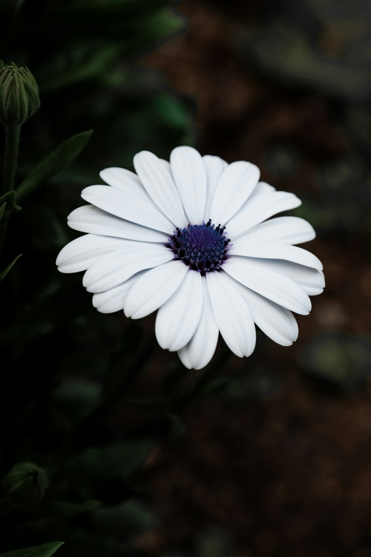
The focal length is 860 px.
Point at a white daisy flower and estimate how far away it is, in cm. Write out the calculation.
Position in the image: (194, 253)
Edges: (74, 211), (318, 293)
Size in pixels = √((318 - 74)² + (293 - 211)²) = 257 px
True size ≈ 5.8 cm
Depth = focal length · true size / size in pixels = 860 · 5.8 / 257 = 19.4 cm
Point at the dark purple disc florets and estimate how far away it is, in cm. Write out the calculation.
Position in the image: (200, 246)
Edges: (168, 241), (227, 250)
Size in pixels = √((227 - 168)² + (250 - 241)²) = 60 px
True size ≈ 1.4 cm
Depth = focal length · true size / size in pixels = 860 · 1.4 / 60 = 20.1 cm
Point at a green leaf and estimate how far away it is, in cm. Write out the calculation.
Position in the image: (111, 460)
Edges: (72, 471), (152, 446)
Size in pixels = √((152 - 72)² + (471 - 446)²) = 84 px
True size ≈ 2.6 cm
Depth = focal length · true size / size in pixels = 860 · 2.6 / 84 = 26.6 cm
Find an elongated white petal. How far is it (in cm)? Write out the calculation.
Position in the image: (111, 225)
Edges: (68, 215), (167, 239)
Size in pixels = √((167 - 68)² + (239 - 215)²) = 102 px
True size ≈ 2.3 cm
Depth = focal length · true size / size in pixels = 860 · 2.3 / 102 = 19.4 cm
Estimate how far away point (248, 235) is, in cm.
20.4
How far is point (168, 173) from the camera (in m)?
0.206
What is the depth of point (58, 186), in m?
0.273
